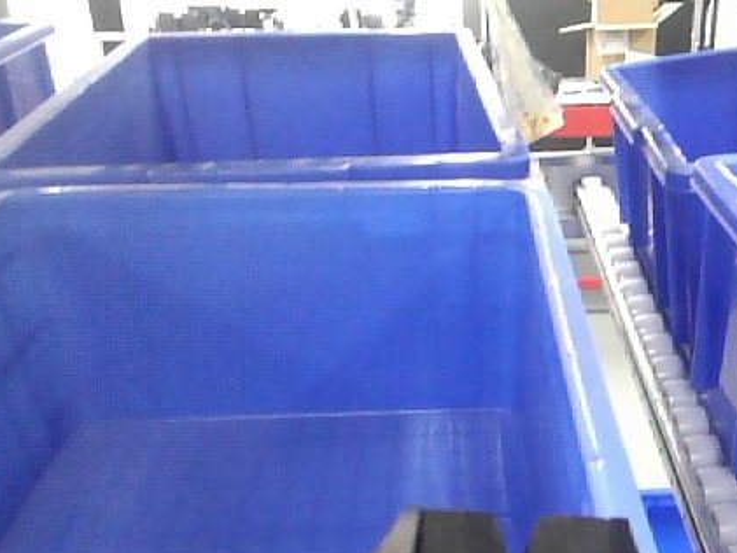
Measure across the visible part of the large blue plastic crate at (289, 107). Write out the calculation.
Actual size ≈ 35.3 cm
Edges: (33, 116), (499, 101)
Size in pixels = √((499 - 33)² + (116 - 101)²) = 466 px
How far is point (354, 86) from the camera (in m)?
0.952
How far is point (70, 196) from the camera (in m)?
0.504
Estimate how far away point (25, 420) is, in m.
0.520
